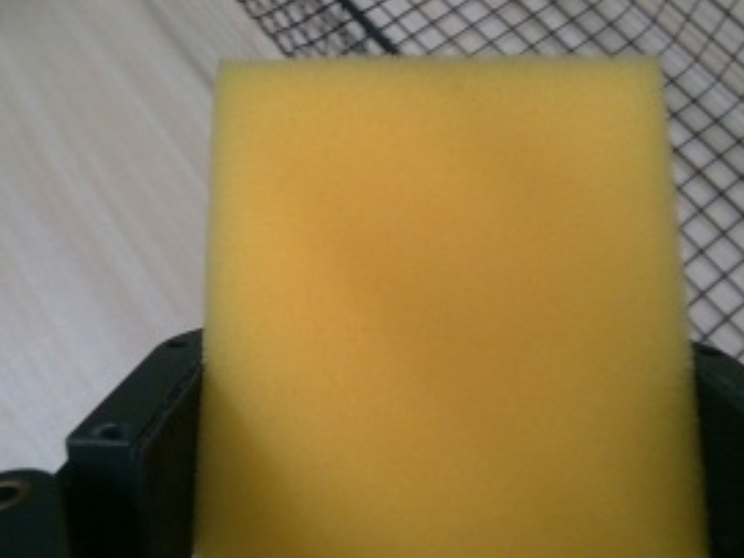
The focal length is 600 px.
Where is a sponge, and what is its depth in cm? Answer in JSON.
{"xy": [439, 362], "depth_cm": 8.2}
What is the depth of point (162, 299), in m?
0.236
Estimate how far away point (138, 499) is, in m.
0.065
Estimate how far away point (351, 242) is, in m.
0.085
